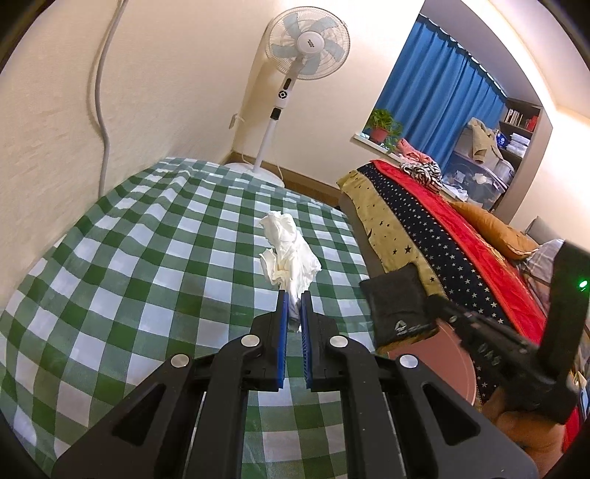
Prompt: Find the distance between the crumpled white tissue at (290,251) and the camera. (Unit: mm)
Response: Depth: 164 mm.

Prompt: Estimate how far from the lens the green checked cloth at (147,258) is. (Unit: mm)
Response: About 236 mm.

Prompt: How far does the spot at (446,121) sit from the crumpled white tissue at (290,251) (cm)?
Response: 266.6 cm

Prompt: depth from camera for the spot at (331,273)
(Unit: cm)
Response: Close to 35.7 cm.

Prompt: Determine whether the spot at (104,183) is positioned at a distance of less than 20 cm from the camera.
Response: no

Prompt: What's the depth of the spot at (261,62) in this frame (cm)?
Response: Maybe 105.4 cm.

